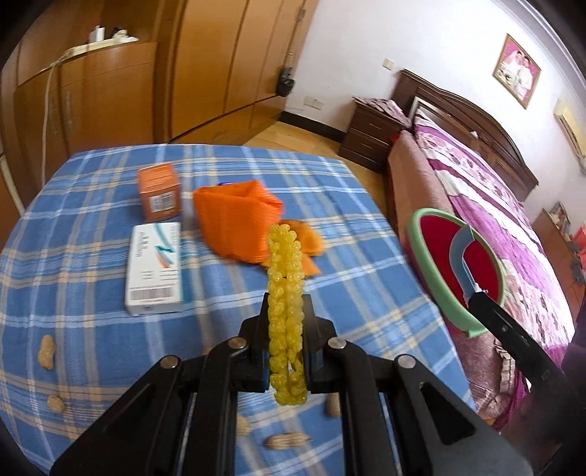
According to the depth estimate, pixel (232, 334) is 0.170 m from the camera.
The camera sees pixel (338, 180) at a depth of 0.390 m.
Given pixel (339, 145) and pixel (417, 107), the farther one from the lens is pixel (339, 145).
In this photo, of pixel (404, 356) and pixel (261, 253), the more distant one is pixel (261, 253).
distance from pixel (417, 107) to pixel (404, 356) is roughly 2.152 m
